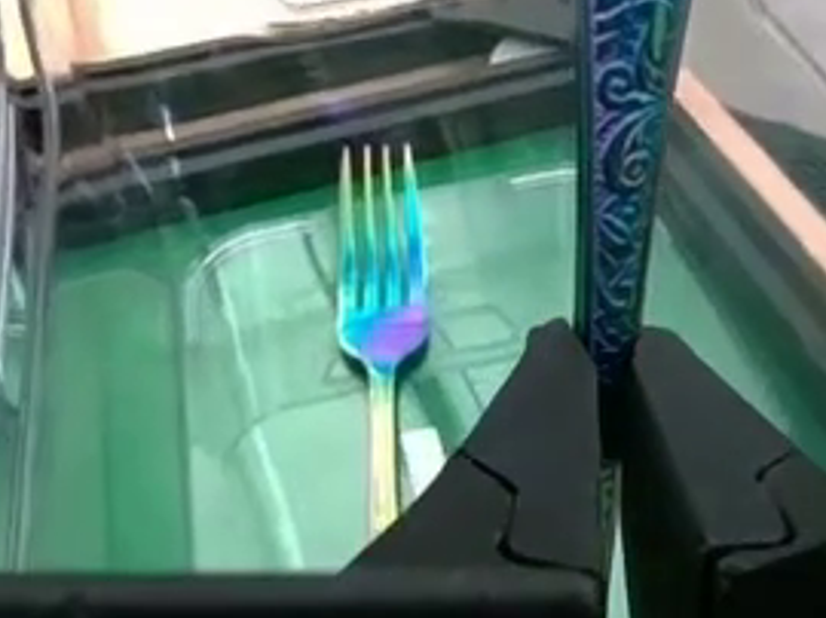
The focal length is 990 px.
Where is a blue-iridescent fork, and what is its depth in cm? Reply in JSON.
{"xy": [380, 212], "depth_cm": 30.0}
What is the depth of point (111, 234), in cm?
30.7
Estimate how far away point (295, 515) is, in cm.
23.3
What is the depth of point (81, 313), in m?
0.284
